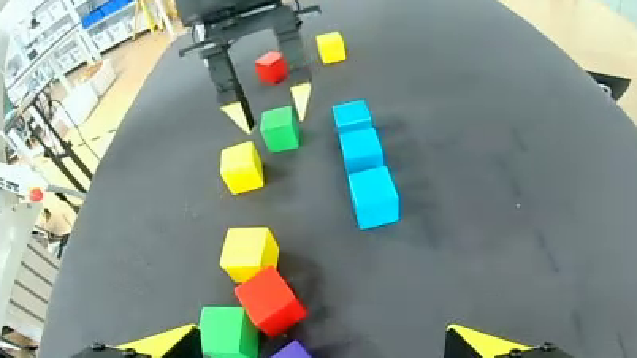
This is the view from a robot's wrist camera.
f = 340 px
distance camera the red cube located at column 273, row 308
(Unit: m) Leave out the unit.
0.190
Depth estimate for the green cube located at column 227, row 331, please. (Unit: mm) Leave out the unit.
184
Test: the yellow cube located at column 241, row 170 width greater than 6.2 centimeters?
No
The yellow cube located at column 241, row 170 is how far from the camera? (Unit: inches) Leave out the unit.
10.7
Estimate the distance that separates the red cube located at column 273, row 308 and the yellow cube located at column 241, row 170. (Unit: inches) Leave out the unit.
5.1
